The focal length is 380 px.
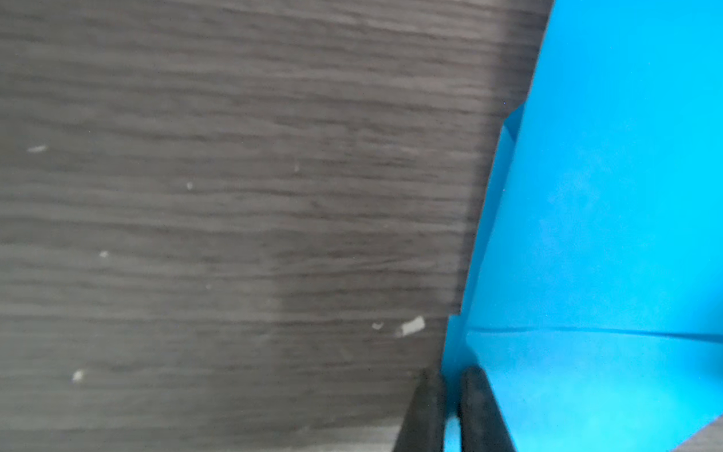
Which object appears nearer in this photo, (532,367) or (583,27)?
(583,27)

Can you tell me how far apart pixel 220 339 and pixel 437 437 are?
53 mm

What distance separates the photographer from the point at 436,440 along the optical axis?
74 mm

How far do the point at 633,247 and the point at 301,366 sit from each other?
3.29 inches

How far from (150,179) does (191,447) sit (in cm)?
6.1

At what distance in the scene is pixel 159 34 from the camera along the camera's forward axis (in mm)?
80

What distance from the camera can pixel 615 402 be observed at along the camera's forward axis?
0.314 feet

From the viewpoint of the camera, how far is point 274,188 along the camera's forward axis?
0.288ft

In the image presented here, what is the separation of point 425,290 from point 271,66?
2.24 inches

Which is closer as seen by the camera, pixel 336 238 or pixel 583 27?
pixel 583 27

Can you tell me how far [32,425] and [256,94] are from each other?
0.278 ft

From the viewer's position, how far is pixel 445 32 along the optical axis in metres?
0.07

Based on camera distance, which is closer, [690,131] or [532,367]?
[690,131]

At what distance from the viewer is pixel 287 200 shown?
3.48 inches

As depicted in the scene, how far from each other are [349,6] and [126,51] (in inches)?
1.68

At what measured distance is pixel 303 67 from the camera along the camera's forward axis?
79mm

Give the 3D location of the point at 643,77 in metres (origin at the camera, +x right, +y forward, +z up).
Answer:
(0.059, 0.067, 0.029)

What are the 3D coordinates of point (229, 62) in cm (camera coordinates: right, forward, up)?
(-2.5, 8.0, 3.1)

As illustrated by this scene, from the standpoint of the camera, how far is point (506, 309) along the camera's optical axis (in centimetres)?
9.0

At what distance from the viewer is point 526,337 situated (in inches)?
3.62

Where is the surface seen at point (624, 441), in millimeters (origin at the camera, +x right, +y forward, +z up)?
(72, 99, -55)
